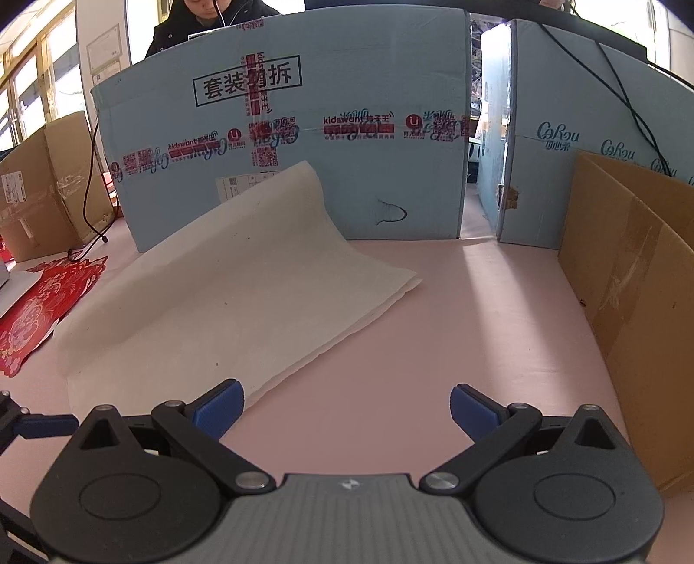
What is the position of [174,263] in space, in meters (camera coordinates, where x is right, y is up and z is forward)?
(-0.173, 0.044, 0.289)

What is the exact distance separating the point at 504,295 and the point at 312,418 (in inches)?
8.55

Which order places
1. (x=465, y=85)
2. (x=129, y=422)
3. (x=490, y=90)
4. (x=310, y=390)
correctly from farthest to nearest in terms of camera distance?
(x=490, y=90) → (x=465, y=85) → (x=310, y=390) → (x=129, y=422)

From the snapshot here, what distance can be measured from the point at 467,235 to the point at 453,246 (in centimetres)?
3.6

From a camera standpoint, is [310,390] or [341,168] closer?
[310,390]

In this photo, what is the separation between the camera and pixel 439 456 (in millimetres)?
186

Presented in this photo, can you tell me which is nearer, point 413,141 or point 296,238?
point 413,141

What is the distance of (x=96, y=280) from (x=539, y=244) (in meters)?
0.633

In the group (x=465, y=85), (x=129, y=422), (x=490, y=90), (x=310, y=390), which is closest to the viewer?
(x=129, y=422)

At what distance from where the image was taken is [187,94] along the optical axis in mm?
283

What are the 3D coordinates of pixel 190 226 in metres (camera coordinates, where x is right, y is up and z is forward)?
(-0.162, 0.083, 0.297)

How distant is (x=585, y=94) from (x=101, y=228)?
34.21 inches

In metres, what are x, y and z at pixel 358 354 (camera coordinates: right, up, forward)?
(0.008, -0.037, 0.257)

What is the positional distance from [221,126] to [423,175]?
23.7 centimetres

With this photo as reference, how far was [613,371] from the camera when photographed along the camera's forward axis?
0.203 metres

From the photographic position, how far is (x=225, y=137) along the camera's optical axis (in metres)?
0.320

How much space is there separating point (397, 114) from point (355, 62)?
71 millimetres

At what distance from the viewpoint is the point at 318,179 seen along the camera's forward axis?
13.59 inches

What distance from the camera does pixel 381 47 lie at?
0.800ft

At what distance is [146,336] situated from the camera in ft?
0.940

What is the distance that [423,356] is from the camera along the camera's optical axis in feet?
0.818

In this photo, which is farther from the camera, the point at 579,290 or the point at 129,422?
the point at 579,290

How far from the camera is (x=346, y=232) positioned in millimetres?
389
